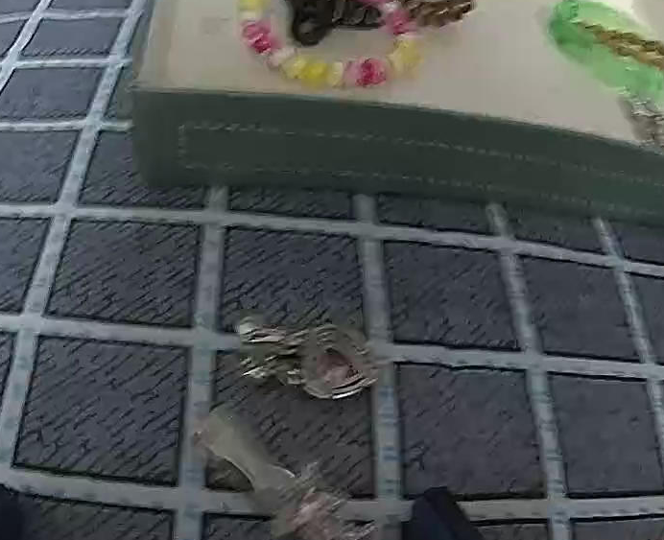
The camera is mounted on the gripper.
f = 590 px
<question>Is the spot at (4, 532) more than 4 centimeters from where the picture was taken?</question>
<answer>Yes.</answer>
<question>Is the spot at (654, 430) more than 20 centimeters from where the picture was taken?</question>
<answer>No.</answer>
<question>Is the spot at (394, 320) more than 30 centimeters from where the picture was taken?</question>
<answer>No.</answer>
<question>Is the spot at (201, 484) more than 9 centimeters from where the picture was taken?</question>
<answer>Yes.</answer>
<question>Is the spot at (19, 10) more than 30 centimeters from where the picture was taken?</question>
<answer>No.</answer>
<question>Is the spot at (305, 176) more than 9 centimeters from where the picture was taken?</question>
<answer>Yes.</answer>
